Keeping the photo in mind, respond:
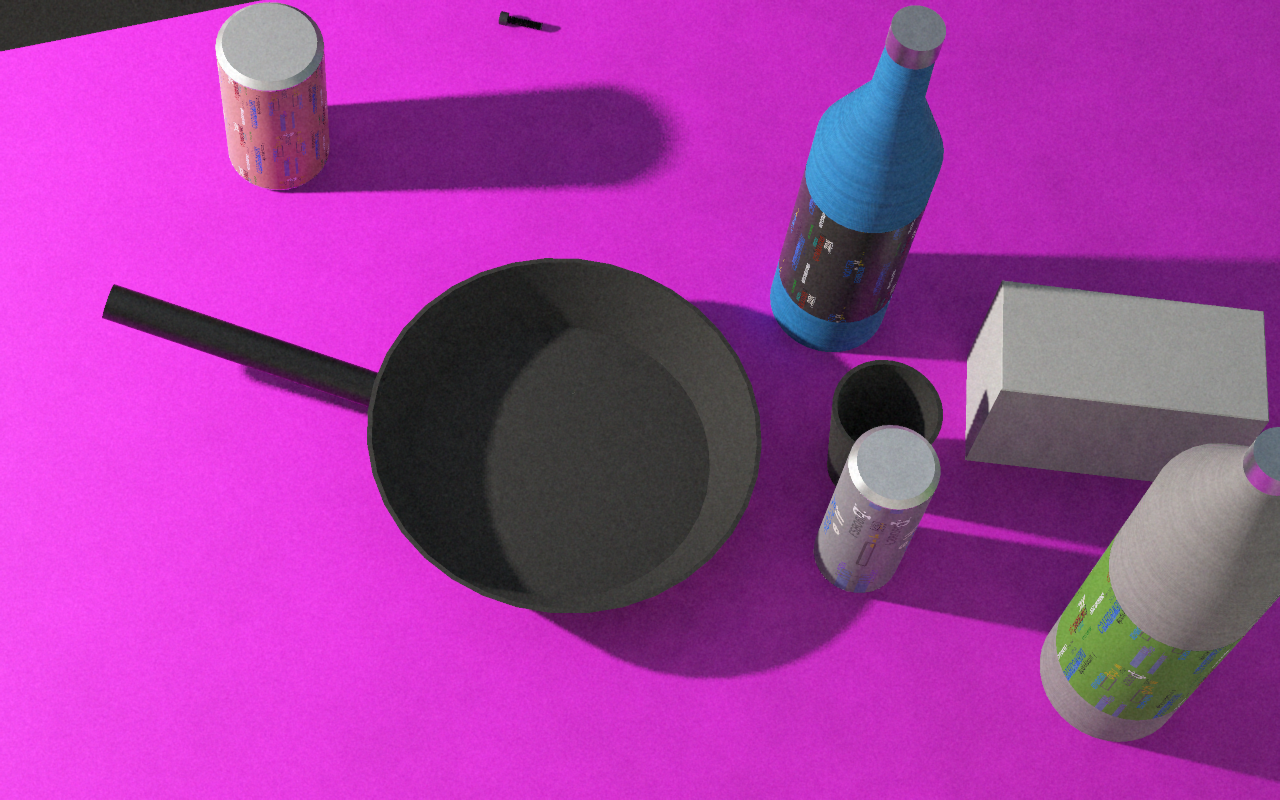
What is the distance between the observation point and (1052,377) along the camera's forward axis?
4.522 ft

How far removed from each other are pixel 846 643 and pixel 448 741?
0.815 feet

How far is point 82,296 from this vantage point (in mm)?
1456

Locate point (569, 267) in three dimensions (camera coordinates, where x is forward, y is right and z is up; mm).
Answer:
(1449, -44, 84)

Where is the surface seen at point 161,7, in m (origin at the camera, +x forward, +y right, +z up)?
(2.630, -0.548, 0.449)

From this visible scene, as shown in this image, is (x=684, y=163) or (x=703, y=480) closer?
(x=703, y=480)

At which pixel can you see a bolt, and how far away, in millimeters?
(518, 21), 1573 millimeters

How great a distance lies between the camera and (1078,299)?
1.405 meters

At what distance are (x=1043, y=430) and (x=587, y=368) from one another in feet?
0.945

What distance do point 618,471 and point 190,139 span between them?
366 millimetres

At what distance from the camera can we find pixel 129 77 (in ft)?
5.028

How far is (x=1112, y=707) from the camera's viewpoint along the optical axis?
1338 millimetres

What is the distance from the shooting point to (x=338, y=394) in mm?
1398

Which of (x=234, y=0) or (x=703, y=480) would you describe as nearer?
(x=703, y=480)

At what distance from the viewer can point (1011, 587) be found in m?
1.423

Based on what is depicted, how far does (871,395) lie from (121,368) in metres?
0.467

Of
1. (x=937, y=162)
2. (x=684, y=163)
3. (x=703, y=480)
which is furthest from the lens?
(x=684, y=163)

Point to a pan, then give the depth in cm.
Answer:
[536, 428], 143.8 cm

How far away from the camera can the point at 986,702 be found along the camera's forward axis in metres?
1.387
